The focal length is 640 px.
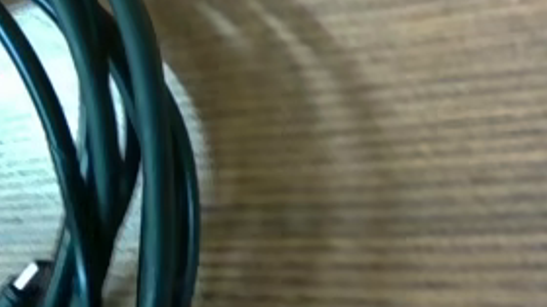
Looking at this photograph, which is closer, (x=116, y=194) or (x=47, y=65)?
(x=116, y=194)

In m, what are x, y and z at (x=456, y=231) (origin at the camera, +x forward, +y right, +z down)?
(0.100, 0.026, 0.011)

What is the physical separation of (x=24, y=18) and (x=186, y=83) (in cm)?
3.8

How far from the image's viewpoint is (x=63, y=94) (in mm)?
118

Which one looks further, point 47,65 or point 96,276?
point 47,65

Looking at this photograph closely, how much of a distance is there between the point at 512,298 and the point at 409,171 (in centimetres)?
2.3

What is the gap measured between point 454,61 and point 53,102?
0.062 meters

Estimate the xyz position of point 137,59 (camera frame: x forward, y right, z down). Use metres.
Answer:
(0.089, -0.020, -0.013)

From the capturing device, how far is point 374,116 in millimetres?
103

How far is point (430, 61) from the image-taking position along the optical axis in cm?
10.1

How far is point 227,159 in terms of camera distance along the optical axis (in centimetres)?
11.0

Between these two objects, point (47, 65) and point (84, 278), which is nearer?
point (84, 278)

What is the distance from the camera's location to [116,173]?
9.5cm

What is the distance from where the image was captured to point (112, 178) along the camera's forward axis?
0.094 metres

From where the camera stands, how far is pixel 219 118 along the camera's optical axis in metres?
0.111

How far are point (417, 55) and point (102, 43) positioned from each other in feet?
0.157

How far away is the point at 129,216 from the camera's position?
0.376 ft

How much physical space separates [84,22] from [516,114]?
0.064 metres

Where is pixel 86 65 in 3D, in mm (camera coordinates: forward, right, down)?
(91, -28, -13)

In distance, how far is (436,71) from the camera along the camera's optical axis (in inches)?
3.97
